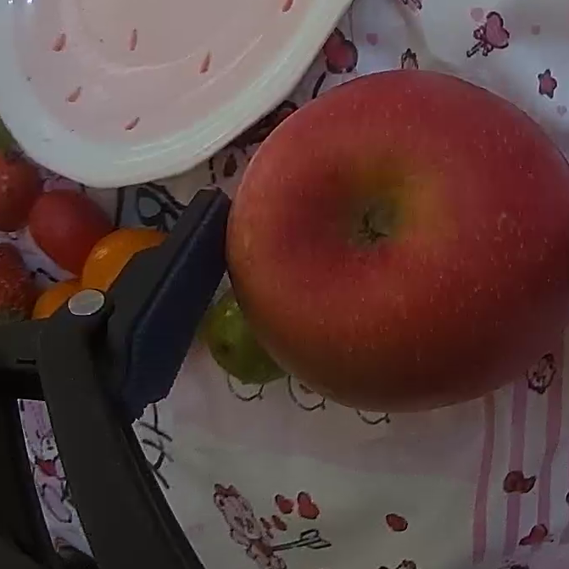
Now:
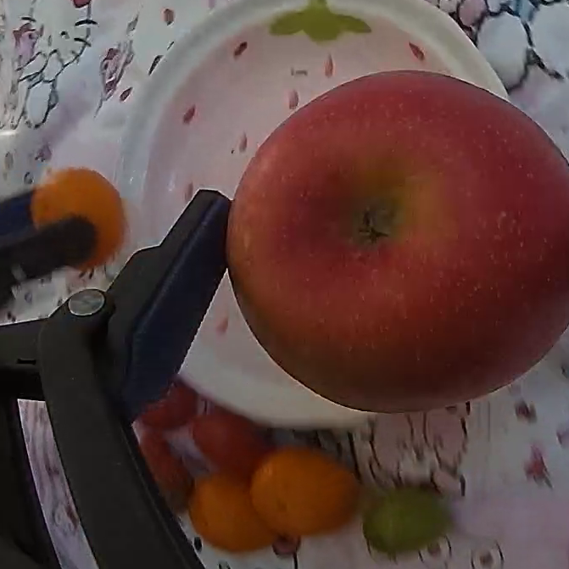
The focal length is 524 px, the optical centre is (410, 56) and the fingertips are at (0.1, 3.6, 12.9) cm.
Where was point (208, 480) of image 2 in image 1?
[52, 289]
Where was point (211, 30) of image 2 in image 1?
out of view
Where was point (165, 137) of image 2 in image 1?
out of view
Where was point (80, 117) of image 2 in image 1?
out of view
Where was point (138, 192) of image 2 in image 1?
out of view
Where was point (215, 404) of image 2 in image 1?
[59, 184]
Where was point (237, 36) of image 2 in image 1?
out of view
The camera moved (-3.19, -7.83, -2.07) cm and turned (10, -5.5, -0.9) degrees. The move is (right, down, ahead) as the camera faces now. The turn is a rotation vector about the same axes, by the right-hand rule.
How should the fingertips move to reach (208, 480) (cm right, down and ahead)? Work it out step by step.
In image 1: (52, 289)
Lens distortion: too large to triangulate
Estimated depth ≈ 16.1 cm
Right of the camera ≈ -9.0 cm
Down from the camera ≈ 18.8 cm
Offset = (right, down, depth) - fingertips = (-9.0, 18.8, 16.1) - (0.1, 3.6, 12.9) = (-9.1, 15.2, 3.2) cm
Between the fingers? no
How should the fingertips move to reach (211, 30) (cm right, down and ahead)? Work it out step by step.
In image 1: out of view, so can't triangulate
Estimated depth ≈ 25.1 cm
Right of the camera ≈ -10.1 cm
Down from the camera ≈ -1.3 cm
Offset = (right, down, depth) - fingertips = (-10.1, -1.3, 25.1) - (0.1, 3.6, 12.9) = (-10.2, -4.9, 12.2) cm
Between the fingers? no
